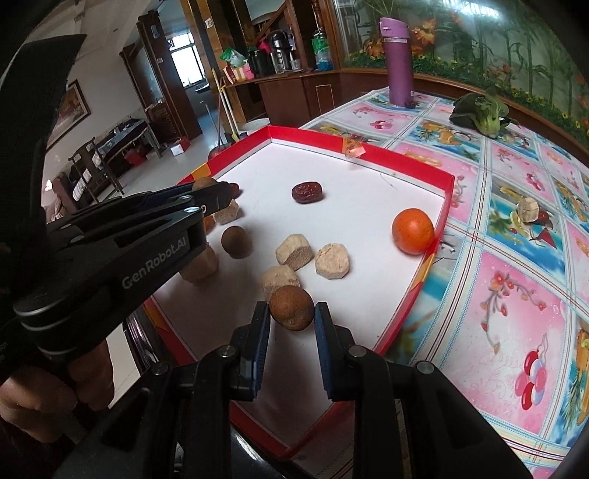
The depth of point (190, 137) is 3.1 m.
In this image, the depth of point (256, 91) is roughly 1.8 m.
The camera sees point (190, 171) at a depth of 2.2 m.
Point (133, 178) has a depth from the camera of 2.7 m.
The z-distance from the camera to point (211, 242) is 0.2 m.
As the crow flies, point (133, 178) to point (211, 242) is 3.6 m.
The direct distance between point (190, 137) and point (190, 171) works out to 1.4 m.
